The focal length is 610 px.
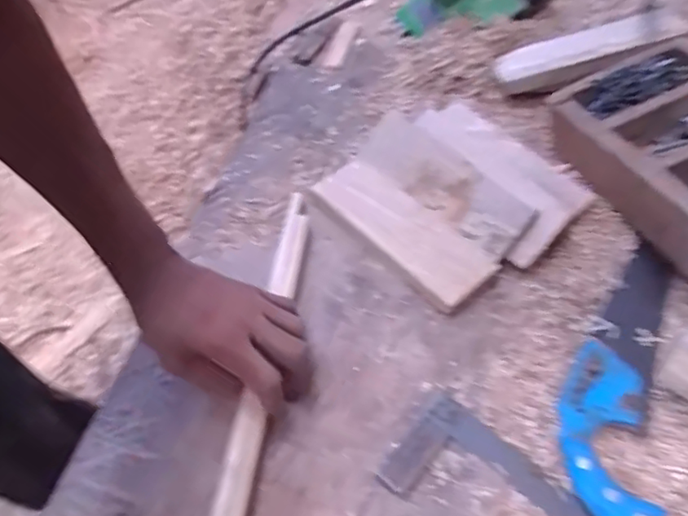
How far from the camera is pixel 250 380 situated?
18.84 inches

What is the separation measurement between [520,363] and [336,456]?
19.4 cm

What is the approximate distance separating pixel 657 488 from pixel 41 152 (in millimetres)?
552

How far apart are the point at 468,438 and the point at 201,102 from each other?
3.139 ft

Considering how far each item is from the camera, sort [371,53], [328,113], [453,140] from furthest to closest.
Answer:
1. [371,53]
2. [328,113]
3. [453,140]

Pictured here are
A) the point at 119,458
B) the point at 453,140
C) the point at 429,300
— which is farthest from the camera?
the point at 453,140

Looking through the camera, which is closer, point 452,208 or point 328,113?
point 452,208

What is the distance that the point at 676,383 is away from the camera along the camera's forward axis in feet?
1.638

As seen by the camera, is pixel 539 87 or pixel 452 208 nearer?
pixel 452 208

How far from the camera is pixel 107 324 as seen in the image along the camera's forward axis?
4.391 feet

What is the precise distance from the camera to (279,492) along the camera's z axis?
488 mm

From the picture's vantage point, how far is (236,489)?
1.590ft

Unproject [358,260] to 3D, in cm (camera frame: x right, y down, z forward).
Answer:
(1.5, 0.3, 62.8)

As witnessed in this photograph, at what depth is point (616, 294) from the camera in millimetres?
582

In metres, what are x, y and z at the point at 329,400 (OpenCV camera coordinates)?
(-0.012, 0.126, 0.533)

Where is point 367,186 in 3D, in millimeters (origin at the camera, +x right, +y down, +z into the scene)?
(26, -77, 661)

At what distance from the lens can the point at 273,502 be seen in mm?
485

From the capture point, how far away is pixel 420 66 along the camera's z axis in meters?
0.775

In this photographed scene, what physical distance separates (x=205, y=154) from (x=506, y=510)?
963 mm

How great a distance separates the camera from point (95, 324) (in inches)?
53.12

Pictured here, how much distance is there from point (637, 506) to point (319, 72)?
0.600 m

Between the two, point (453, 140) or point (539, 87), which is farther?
point (539, 87)

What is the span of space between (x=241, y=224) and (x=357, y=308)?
0.522 ft
